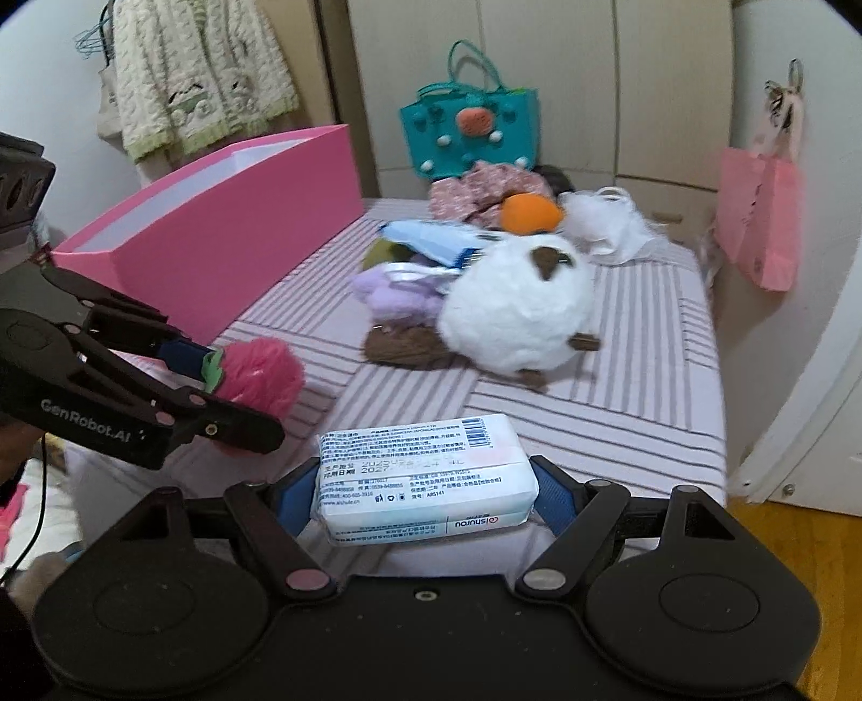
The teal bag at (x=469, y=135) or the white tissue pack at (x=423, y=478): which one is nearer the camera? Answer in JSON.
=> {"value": "white tissue pack"}
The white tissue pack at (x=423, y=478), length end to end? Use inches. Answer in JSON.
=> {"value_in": 2.9}
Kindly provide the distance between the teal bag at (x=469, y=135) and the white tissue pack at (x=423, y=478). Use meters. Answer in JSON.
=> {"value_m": 0.880}
